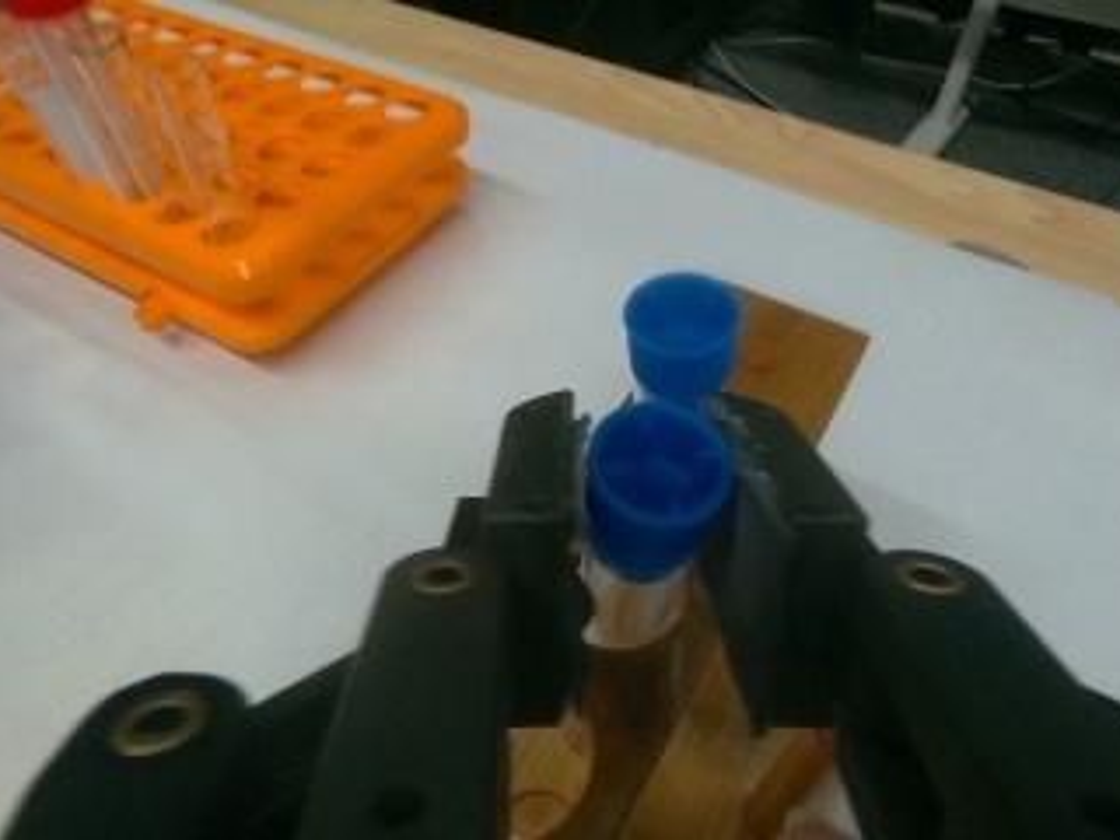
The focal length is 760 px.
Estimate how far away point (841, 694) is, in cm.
7.5
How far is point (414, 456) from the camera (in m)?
0.242
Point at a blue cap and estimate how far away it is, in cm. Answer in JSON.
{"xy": [656, 446], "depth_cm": 8.7}
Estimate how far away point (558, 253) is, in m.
0.307
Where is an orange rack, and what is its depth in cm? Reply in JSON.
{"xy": [348, 138], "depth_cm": 28.1}
